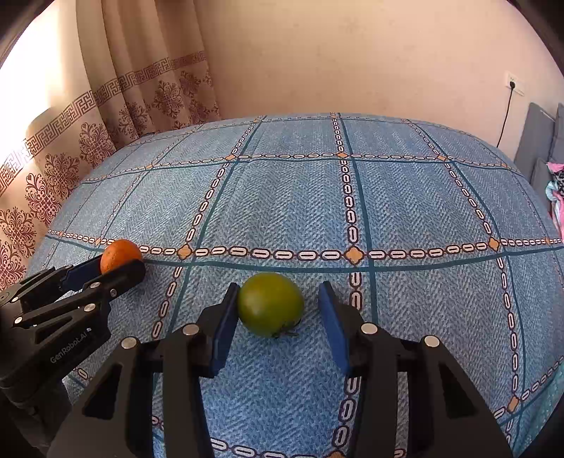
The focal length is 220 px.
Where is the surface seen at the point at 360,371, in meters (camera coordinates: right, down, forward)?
(0.029, 0.050, 0.063)

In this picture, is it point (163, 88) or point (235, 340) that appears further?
point (163, 88)

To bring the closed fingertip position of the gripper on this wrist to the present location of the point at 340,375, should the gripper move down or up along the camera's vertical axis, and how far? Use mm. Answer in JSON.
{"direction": "down", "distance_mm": 40}

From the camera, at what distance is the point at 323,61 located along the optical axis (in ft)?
2.266

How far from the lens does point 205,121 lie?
35.56 inches

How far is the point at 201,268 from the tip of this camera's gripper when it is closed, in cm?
6.2

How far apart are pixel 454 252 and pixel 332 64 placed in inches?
36.52

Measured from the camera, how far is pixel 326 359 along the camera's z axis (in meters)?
0.101

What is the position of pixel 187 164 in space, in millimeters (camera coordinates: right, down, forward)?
(-118, -87, 249)

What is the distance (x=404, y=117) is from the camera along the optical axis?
0.787m

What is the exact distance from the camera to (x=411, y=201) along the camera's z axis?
163 mm

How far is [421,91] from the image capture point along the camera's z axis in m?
0.662

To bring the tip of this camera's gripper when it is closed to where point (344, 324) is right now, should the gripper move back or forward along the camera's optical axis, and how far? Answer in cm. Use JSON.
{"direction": "back", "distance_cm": 4.9}

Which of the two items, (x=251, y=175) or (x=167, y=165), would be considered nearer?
(x=251, y=175)

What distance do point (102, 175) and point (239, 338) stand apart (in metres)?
0.391

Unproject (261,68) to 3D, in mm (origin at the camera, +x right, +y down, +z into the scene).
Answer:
(-83, -728, 757)

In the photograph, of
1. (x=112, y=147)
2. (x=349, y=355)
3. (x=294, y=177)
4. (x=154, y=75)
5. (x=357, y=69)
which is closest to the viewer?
(x=349, y=355)

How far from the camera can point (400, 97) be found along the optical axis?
72.2 cm

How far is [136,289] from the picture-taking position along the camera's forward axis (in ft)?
0.470

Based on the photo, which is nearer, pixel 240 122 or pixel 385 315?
pixel 385 315

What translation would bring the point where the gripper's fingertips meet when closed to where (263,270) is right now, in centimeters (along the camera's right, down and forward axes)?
(-1.2, -1.1, 1.5)

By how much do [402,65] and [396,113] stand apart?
0.807ft

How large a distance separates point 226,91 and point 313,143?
886mm

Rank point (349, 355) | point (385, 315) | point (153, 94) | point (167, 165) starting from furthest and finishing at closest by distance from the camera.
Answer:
point (153, 94) > point (167, 165) > point (385, 315) > point (349, 355)

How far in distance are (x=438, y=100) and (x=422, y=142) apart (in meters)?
0.851

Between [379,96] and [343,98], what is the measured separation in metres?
0.168

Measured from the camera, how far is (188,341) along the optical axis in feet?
0.225
